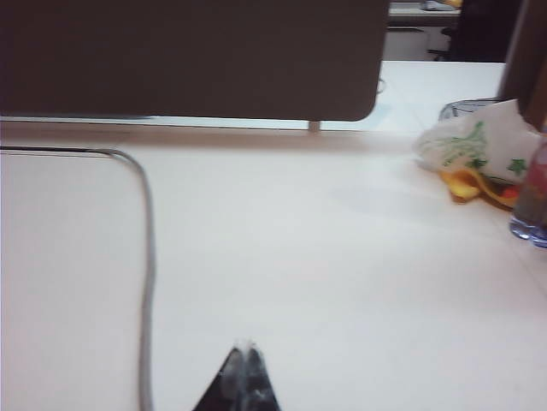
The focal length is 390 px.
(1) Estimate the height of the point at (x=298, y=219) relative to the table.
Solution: 0.0 cm.
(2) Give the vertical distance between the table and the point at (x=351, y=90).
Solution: 7.7 cm.
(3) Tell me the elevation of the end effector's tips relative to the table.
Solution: 15.1 cm.
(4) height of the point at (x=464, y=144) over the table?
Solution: 5.6 cm.
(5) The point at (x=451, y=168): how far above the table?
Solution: 2.0 cm.
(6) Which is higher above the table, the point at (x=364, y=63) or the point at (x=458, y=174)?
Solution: The point at (x=364, y=63).
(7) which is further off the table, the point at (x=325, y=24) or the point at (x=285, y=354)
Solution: The point at (x=325, y=24).
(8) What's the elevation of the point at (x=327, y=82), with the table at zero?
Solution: 9.0 cm.
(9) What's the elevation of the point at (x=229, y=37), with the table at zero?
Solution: 15.6 cm.
